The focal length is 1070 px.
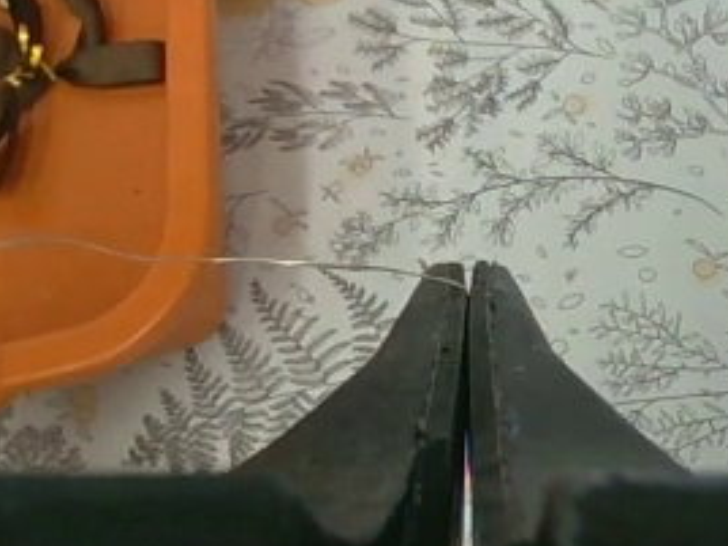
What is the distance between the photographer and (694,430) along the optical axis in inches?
15.47

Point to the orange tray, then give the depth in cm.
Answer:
[180,39], 37.5 cm

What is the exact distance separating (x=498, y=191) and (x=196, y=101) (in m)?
0.138

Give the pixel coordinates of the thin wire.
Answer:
[4, 245]

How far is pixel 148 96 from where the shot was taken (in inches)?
19.49

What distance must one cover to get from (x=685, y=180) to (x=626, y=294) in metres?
0.054

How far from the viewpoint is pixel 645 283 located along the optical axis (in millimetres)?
414

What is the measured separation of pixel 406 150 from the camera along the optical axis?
459mm

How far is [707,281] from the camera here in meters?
0.407

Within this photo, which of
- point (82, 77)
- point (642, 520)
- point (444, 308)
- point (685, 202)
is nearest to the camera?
point (642, 520)

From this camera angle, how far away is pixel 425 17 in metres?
0.477

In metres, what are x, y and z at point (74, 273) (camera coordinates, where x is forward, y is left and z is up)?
(0.478, 0.124, 0.001)

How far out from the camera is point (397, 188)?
1.492 feet

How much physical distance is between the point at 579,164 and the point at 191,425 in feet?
0.626

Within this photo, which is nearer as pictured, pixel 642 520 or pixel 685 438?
pixel 642 520

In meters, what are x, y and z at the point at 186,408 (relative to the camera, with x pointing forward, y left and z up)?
(0.451, 0.071, -0.054)

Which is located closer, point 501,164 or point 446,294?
point 446,294

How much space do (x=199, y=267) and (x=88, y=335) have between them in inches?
1.58

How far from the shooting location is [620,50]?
44.6cm
